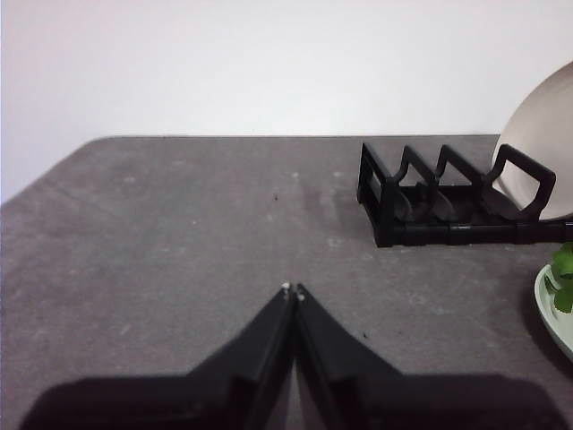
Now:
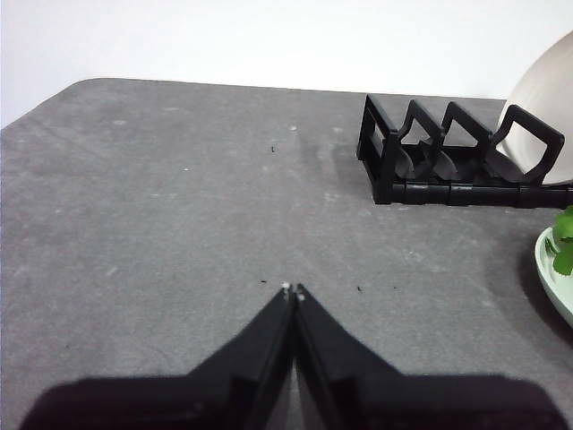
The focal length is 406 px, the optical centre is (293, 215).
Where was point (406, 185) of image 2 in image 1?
[406, 228]
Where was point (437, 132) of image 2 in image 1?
[431, 176]
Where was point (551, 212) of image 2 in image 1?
[550, 247]
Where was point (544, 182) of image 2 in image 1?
[541, 218]
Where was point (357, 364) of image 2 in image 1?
on the gripper
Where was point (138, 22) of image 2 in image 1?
[145, 84]
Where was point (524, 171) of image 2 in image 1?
[520, 208]
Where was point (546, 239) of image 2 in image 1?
[545, 277]
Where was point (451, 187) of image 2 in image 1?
[450, 227]
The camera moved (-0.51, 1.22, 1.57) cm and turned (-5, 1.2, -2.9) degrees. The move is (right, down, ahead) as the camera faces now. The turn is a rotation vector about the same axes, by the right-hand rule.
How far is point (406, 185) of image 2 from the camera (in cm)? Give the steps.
Same point in image 1: (406, 228)
Lens distortion: small
Corrected for the turn = (406, 228) rotated by (5, -1.2, 2.9) degrees = (397, 198)
Shift in y = 198 - 185 = 13 px
Pixels from centre = 198 - 215 = -17 px
Depth = (focal length * move down - pixels from centre * move ahead) / shift = (406 * 1.22 - (-17) * 1.57) / 13 = (495.32 - (-26.69)) / 13 = 522.01 / 13 = 40.2 cm
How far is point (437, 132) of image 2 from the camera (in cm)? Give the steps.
Same point in image 1: (431, 176)
Lens distortion: small
Corrected for the turn = (431, 176) rotated by (5, -1.2, 2.9) degrees = (426, 147)
Shift in y = 147 - 132 = 15 px
Pixels from centre = 147 - 215 = -68 px
Depth = (focal length * move down - pixels from centre * move ahead) / shift = (406 * 1.22 - (-68) * 1.57) / 15 = (495.32 - (-106.76)) / 15 = 602.08 / 15 = 40.1 cm
